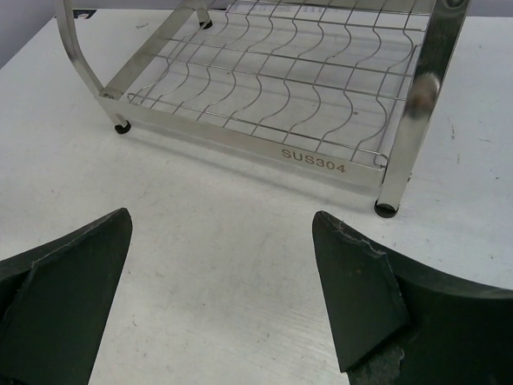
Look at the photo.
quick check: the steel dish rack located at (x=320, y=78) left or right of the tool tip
Right
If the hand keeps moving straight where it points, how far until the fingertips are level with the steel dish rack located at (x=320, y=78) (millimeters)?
335mm
